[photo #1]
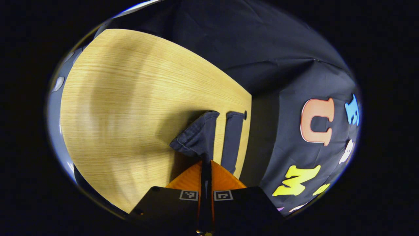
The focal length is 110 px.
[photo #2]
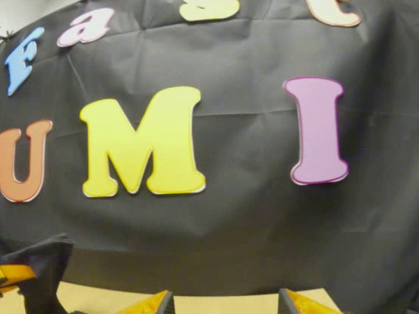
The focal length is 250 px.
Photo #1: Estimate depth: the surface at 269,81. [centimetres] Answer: Maybe 50.5 centimeters.
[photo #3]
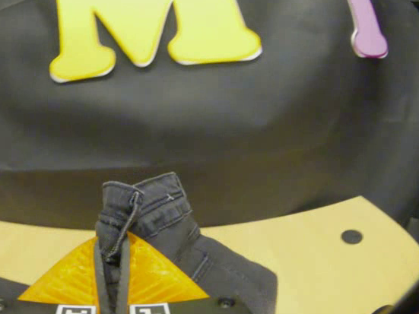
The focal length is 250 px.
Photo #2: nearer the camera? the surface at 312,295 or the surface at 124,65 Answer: Should be the surface at 312,295.
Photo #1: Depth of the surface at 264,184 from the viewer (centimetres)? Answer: That's 52.6 centimeters.
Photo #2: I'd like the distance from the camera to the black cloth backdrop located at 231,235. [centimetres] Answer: Around 57.8 centimeters.
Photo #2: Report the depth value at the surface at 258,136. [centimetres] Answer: That's 58.8 centimeters.
